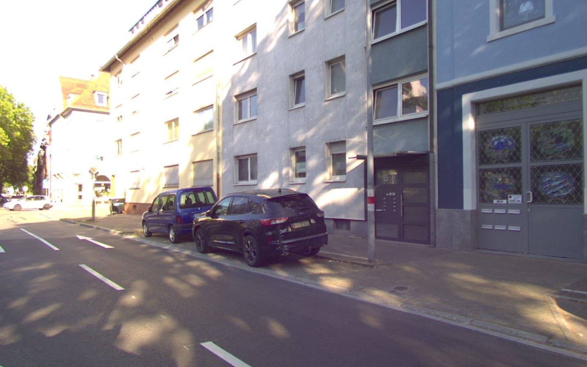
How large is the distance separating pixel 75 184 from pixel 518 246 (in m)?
50.4

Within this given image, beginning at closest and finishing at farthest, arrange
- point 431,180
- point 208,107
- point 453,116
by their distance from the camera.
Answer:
1. point 453,116
2. point 431,180
3. point 208,107

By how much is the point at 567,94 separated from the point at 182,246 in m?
10.8

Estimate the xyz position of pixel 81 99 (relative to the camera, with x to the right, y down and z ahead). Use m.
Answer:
(-25.90, -9.90, 49.14)

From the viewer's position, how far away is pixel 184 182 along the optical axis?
2326cm

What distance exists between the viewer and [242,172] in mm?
18711

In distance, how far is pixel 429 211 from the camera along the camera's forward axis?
11.3 meters

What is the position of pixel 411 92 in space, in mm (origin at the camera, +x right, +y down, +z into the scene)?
(4134, -3099, 14574)

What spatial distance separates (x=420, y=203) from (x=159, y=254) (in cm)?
743

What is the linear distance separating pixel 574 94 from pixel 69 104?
178 ft

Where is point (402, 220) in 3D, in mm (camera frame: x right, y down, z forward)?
(3157, 1050, 12027)

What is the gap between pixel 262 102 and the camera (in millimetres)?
17138

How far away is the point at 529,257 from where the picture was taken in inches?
358

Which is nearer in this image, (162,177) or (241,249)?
(241,249)

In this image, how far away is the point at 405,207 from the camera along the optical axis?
12067 millimetres

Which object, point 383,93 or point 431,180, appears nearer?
point 431,180

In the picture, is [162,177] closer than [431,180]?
No

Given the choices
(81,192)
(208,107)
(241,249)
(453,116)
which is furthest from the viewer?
(81,192)

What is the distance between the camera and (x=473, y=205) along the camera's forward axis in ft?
33.4

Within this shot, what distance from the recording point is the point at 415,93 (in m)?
14.6

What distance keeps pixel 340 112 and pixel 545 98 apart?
5925 mm

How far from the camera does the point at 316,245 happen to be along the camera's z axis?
8915 millimetres

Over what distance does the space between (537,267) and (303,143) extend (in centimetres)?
883
